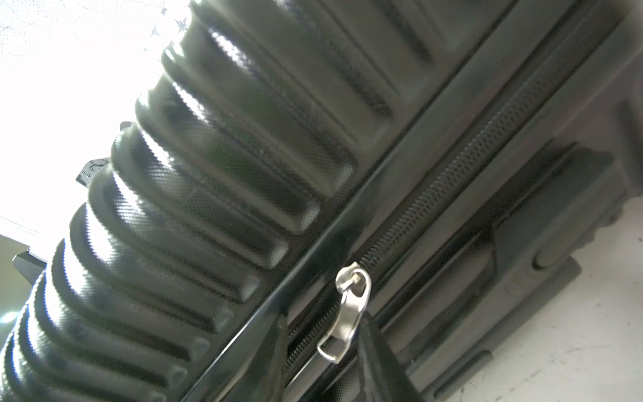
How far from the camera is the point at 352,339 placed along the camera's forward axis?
102 millimetres

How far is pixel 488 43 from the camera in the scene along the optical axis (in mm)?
68

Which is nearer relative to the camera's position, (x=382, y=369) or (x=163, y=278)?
(x=382, y=369)

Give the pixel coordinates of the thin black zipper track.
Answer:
(452, 174)

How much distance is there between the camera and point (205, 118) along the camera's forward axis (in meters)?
0.072

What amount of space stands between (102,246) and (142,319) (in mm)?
32

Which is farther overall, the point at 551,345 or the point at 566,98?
the point at 551,345

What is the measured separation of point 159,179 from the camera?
77 mm

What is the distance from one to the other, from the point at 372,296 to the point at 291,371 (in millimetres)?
55

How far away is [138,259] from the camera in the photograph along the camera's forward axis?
84 millimetres

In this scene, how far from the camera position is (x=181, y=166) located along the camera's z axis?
7.5cm

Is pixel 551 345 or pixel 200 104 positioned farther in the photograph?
pixel 551 345

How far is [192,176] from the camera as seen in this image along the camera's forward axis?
7.6 cm

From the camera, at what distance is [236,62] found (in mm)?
67

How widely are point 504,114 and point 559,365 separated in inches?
5.30

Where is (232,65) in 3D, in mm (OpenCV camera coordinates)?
(-26, -37, 68)

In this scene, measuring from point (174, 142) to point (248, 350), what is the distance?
0.295 ft

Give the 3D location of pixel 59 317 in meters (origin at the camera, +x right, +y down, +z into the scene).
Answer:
(-0.102, 0.044, 0.088)
